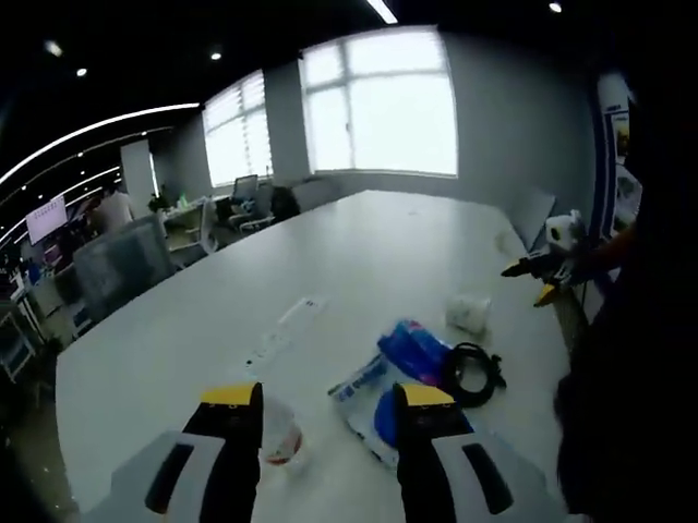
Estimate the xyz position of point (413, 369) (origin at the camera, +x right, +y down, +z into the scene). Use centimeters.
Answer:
(11.1, 14.8, 32.4)

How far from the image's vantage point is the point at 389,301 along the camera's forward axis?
0.49 metres

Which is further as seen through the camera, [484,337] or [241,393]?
[484,337]

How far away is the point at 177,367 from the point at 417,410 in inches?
19.44

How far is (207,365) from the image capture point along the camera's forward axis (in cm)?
37.5

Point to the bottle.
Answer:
[278, 436]

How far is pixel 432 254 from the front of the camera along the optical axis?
0.65 m

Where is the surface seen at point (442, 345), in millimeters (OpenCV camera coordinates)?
(169, 121, 352)

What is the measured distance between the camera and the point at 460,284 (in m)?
0.50

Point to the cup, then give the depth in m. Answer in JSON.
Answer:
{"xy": [469, 313], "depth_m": 0.387}

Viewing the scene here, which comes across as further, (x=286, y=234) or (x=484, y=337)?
(x=286, y=234)

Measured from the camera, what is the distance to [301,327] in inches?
17.78

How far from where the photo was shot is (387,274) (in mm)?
584

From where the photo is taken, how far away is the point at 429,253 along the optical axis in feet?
2.15

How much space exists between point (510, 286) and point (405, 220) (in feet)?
1.77

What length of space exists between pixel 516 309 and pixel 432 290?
0.21 m

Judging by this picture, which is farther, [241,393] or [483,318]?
[483,318]

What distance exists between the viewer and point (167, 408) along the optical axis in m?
0.28

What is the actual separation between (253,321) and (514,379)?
526 millimetres
